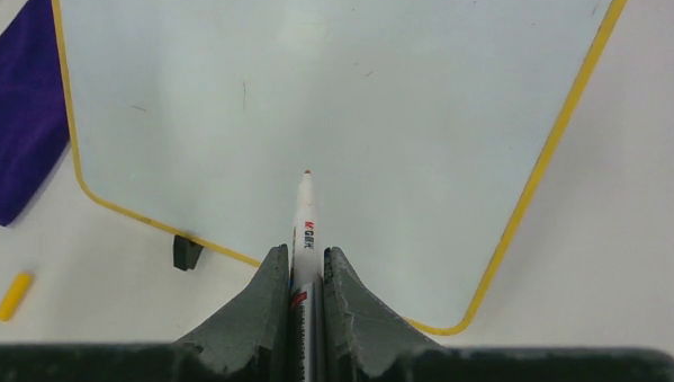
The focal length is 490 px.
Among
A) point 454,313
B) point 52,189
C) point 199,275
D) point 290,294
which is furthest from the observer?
point 52,189

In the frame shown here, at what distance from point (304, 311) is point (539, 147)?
20.5 cm

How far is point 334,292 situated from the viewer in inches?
4.19

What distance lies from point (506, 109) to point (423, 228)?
0.302 ft

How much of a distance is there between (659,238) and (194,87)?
40.7 cm

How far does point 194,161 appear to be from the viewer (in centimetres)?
35.9

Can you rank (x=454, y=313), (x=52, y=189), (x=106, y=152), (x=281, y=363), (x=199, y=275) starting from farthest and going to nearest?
(x=52, y=189), (x=199, y=275), (x=106, y=152), (x=454, y=313), (x=281, y=363)

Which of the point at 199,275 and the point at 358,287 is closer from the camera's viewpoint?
the point at 358,287

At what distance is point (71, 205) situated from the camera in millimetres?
443

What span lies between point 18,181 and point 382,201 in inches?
13.79

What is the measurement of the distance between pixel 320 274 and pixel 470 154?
0.172 m

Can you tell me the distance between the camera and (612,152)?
0.468m

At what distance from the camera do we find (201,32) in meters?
0.304

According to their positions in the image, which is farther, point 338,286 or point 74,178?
point 74,178

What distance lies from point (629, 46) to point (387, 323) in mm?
551

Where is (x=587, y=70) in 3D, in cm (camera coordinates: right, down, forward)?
(12.5, -6.0, 24.9)

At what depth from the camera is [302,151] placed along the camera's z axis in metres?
0.321

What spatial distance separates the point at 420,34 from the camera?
0.258 meters

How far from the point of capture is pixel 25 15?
1.724ft

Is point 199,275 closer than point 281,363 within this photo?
No

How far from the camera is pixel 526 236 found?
1.420 feet

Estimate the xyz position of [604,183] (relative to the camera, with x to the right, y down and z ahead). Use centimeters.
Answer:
(24.4, -0.7, 45.5)

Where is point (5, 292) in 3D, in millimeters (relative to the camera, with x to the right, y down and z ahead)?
(-292, 89, 408)
